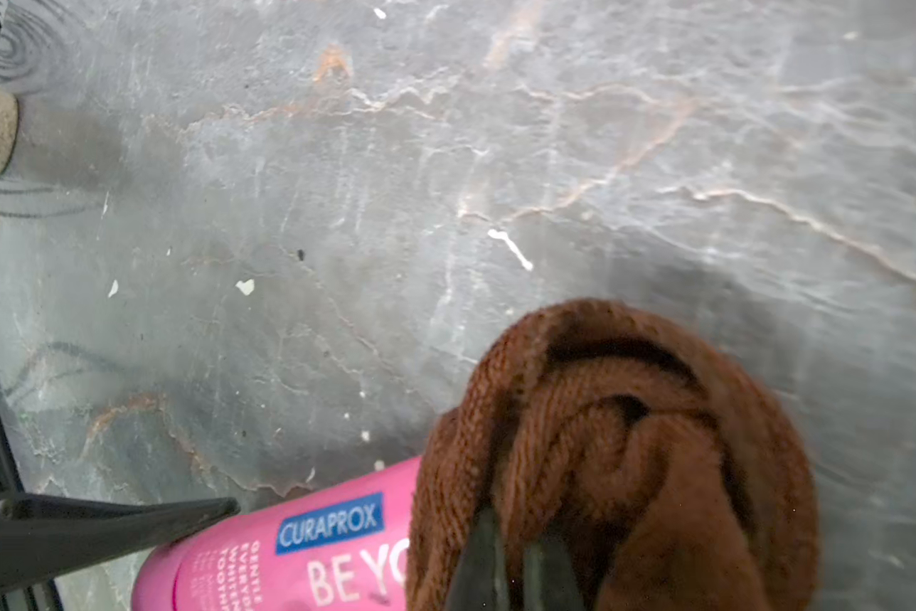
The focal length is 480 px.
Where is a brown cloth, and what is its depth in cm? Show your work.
Location: (618, 438)
Opposite edges: (416, 489), (813, 489)
Apparent span = 813 - 416 = 397 px
Actual span: about 7.2 cm
Depth = focal length * actual span / apparent span = 480 * 7.2 / 397 = 8.7 cm
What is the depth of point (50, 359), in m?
0.274
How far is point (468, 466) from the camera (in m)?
0.087
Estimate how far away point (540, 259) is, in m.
0.116
